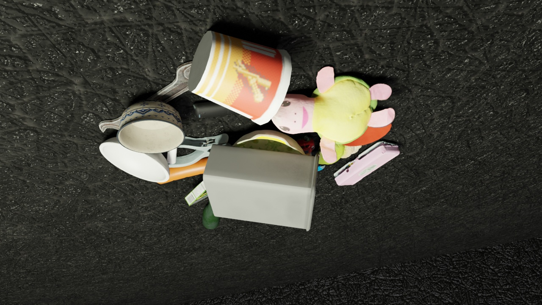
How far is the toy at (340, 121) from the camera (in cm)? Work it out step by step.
Endpoints: (271, 119), (391, 89)
True size ≈ 23.8 cm
Size in the image = √((391 - 271)² + (119 - 89)²) = 124 px
Focal length ≈ 390 px
Distance = focal length × true size / size in the image = 390 × 23.8 / 124 = 74.9 cm
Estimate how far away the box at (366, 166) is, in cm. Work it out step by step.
Endpoints: (336, 184), (397, 144)
True size ≈ 19.6 cm
Size in the image = √((397 - 336)² + (184 - 144)²) = 73 px
Distance = focal length × true size / size in the image = 390 × 19.6 / 73 = 104.7 cm
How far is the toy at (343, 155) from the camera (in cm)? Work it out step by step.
Endpoints: (318, 162), (361, 145)
True size ≈ 11.3 cm
Size in the image = √((361 - 318)² + (162 - 145)²) = 46 px
Distance = focal length × true size / size in the image = 390 × 11.3 / 46 = 95.8 cm
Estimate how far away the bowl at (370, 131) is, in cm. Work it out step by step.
Endpoints: (390, 108), (356, 146)
True size ≈ 11.5 cm
Size in the image = √((390 - 356)² + (146 - 108)²) = 51 px
Distance = focal length × true size / size in the image = 390 × 11.5 / 51 = 87.9 cm
